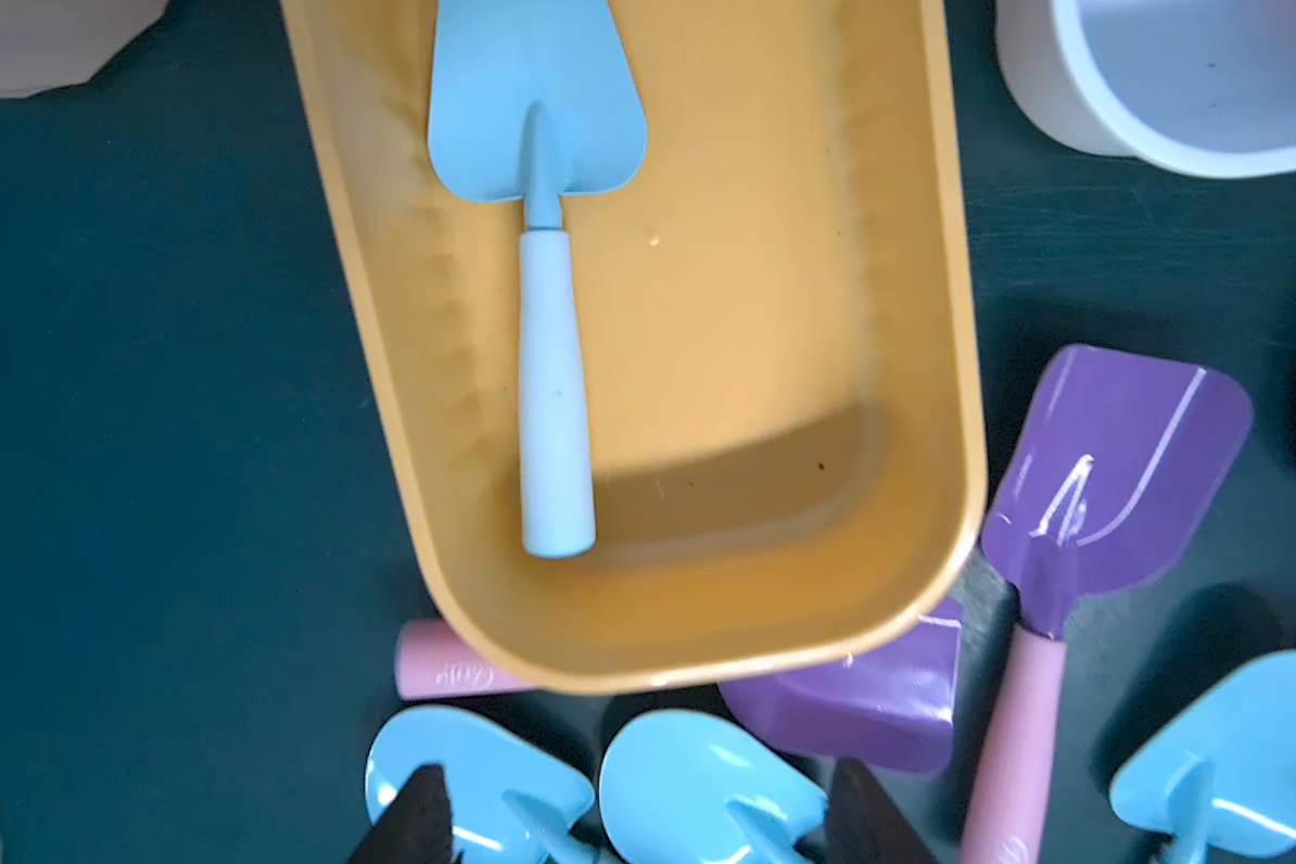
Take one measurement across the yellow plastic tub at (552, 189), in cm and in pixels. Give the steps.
Real span ≈ 16.6 cm
Edge pixels: (335, 225), (952, 125)
Apparent span = √((952 - 335)² + (225 - 125)²) = 625 px
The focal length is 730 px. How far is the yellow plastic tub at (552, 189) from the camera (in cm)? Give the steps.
Distance = focal length · real span / apparent span = 730 · 16.6 / 625 = 19.4 cm
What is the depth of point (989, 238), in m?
0.255
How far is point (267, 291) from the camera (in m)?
0.274
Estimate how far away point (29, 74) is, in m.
0.221
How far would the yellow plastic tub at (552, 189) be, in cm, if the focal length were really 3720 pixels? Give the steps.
Distance = focal length · real span / apparent span = 3720 · 16.6 / 625 = 98.8 cm
